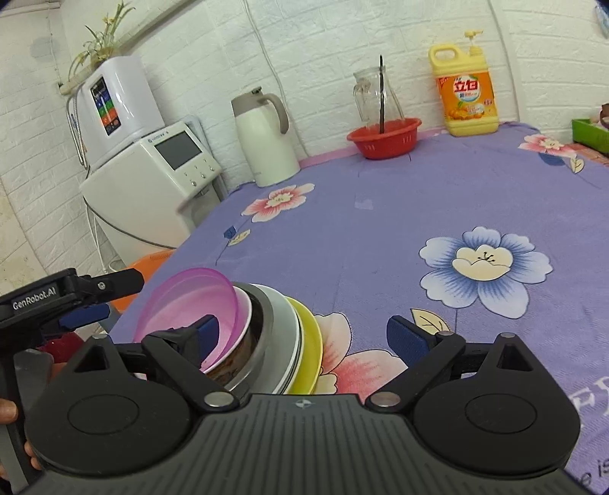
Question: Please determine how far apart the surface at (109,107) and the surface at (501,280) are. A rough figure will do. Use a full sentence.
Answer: The real-world distance between the surface at (109,107) and the surface at (501,280) is approximately 95 centimetres.

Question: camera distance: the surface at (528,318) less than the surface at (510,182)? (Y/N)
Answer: Y

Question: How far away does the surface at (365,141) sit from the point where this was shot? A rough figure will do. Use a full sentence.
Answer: The estimated depth of the surface at (365,141) from the camera is 59 centimetres.

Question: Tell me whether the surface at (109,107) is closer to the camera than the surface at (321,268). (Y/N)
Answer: N

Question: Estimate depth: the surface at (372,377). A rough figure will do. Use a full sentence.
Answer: The surface at (372,377) appears at a camera distance of 19 centimetres.

